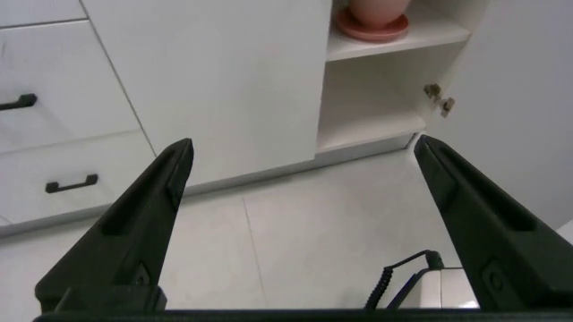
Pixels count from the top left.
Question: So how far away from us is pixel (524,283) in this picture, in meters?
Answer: Approx. 0.07 meters.

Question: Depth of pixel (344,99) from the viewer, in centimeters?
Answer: Approx. 97 centimeters.

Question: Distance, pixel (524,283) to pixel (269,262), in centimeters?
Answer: Approx. 71 centimeters.

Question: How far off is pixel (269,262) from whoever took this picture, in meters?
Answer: Approx. 0.74 meters.

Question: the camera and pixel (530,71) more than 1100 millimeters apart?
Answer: Nope.

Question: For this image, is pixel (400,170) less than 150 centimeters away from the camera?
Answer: Yep.

